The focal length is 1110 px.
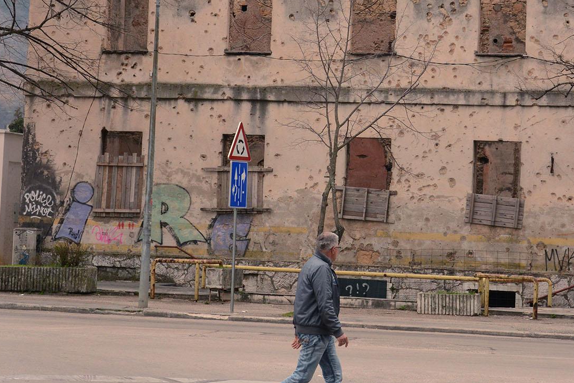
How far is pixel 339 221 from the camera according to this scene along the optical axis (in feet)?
83.6

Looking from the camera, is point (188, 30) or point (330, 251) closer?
point (330, 251)

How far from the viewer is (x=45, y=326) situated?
57.9 ft

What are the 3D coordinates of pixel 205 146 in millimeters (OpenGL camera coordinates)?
(-1934, 1075, -26638)

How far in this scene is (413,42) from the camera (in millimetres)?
25327

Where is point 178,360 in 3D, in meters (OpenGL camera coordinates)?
(-1.29, -2.01, -13.64)

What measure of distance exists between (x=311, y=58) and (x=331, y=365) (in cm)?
1727

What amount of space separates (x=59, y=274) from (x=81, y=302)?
186 centimetres

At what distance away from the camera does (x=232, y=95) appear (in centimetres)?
2634

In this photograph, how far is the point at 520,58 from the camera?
80.9 ft

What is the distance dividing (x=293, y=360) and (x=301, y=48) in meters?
13.1

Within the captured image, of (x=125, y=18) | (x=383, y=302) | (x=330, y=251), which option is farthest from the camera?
(x=125, y=18)

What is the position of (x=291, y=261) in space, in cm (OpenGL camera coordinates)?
(12, -161, -2583)

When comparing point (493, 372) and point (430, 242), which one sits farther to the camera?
point (430, 242)

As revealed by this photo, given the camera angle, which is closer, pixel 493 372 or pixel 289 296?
pixel 493 372

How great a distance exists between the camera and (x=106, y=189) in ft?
89.7

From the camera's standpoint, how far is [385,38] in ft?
84.3

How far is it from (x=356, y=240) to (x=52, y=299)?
22.3 feet

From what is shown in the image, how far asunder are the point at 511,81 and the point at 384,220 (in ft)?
14.0

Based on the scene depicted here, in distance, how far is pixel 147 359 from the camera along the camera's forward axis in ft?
44.7

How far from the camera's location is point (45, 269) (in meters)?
24.9

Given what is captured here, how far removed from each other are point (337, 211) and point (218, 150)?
3.30 meters

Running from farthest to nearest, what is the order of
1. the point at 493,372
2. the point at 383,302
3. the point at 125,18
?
1. the point at 125,18
2. the point at 383,302
3. the point at 493,372
